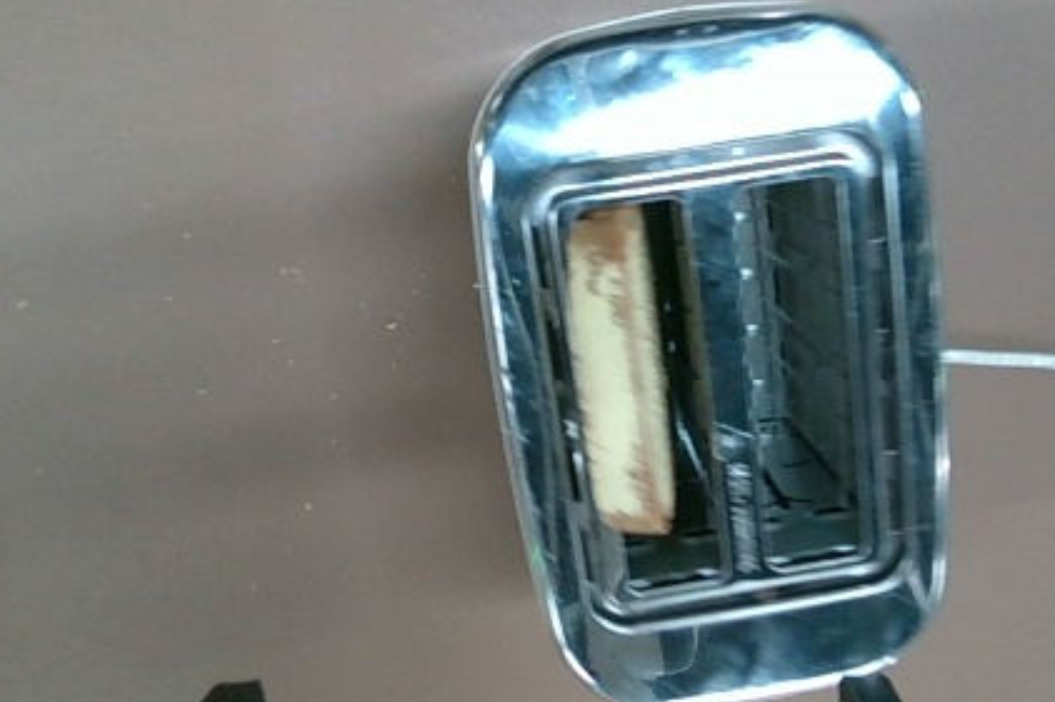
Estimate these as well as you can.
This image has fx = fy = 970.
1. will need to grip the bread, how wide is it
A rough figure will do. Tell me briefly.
The bread: about 31 mm.
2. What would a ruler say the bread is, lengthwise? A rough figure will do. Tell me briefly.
112 mm, roughly.
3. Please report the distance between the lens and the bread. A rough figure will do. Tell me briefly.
320 mm or so.
